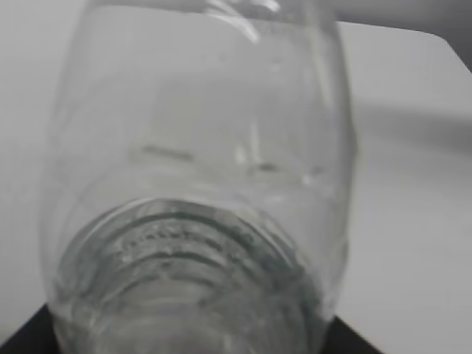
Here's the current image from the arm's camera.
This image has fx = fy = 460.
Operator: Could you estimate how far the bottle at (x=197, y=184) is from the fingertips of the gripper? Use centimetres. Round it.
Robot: 15
